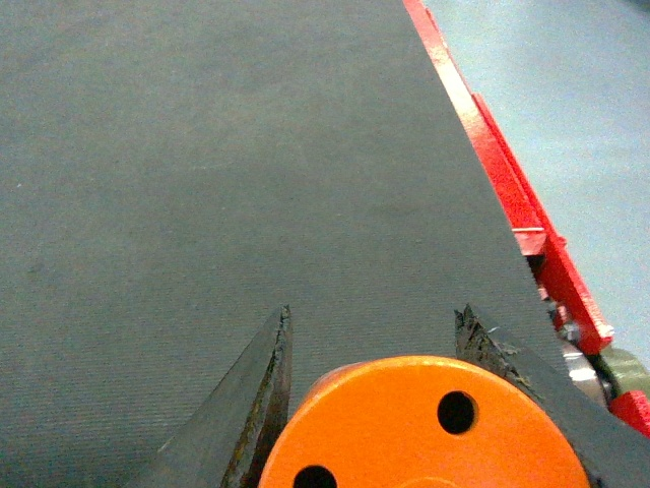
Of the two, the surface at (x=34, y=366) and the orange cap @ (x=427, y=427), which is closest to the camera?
I'd say the orange cap @ (x=427, y=427).
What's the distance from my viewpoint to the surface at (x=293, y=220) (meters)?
Its depth is about 0.344 meters.
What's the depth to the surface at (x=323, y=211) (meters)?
The depth is 0.352 meters.
